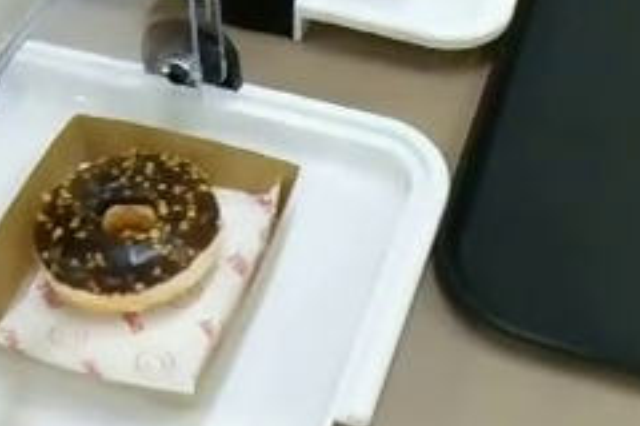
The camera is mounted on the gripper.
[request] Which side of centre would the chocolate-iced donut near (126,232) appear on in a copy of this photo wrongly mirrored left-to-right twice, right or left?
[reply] left
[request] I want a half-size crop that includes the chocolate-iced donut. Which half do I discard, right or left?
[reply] right
